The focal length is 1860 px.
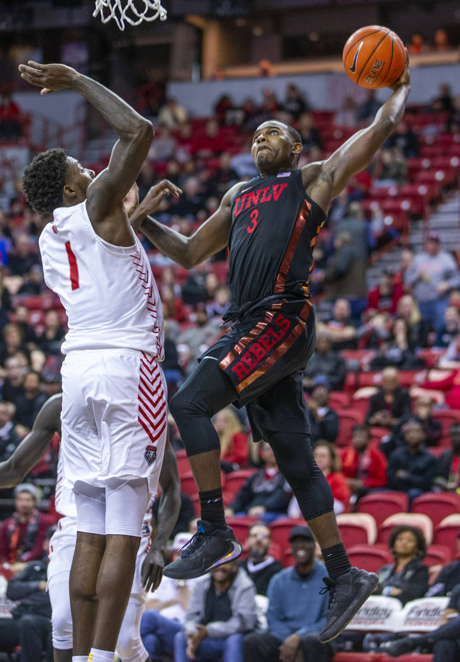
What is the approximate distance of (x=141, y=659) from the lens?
10.0 m

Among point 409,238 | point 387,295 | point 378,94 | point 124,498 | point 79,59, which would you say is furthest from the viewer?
point 79,59

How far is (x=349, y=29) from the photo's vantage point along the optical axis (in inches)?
1959

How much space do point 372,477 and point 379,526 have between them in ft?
5.54

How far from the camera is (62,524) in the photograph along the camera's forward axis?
33.2 feet

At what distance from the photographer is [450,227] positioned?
32500mm

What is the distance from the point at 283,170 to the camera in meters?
9.04

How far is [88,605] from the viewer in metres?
7.95

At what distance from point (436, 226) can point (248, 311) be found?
24.4 m

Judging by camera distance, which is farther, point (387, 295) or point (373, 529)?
point (387, 295)

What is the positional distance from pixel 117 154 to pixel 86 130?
121ft

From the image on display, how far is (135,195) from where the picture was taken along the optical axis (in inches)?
387

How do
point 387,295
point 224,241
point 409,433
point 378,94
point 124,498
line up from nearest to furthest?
1. point 124,498
2. point 224,241
3. point 409,433
4. point 387,295
5. point 378,94

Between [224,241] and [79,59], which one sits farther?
[79,59]

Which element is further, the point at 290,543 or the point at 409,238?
the point at 409,238

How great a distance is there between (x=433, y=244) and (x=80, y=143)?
18952 millimetres

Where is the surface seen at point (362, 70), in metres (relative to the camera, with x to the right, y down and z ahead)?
(0.64, -1.26, 9.00)

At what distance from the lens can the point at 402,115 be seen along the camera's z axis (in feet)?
29.3

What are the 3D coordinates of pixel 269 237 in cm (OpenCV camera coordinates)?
(18, -43, 846)

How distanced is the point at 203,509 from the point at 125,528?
527mm

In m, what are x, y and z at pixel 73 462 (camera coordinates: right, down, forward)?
(-0.68, 0.57, 8.05)

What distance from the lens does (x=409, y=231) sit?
31.7 m

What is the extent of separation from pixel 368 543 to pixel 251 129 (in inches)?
933
